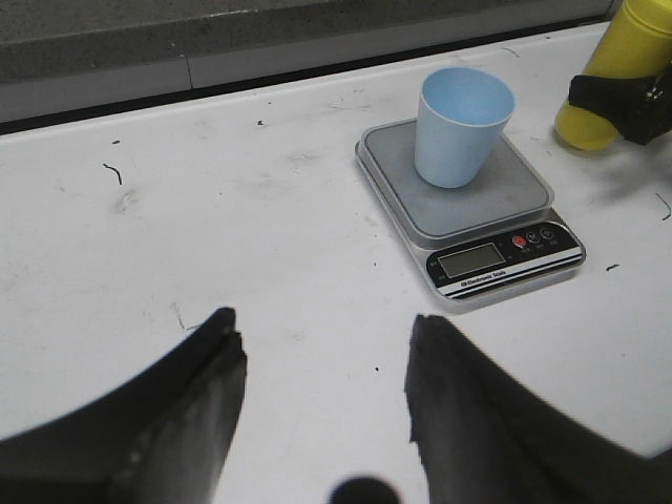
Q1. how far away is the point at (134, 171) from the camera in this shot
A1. roughly 50.3 cm

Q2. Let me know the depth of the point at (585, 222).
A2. roughly 49.8 cm

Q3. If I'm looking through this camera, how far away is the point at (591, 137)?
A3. roughly 53.2 cm

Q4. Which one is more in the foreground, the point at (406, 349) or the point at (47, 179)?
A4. the point at (406, 349)

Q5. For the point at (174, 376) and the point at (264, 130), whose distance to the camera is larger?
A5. the point at (264, 130)

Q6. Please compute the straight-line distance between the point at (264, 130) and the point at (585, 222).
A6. roughly 33.6 cm

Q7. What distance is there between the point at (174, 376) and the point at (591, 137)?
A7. roughly 54.4 cm

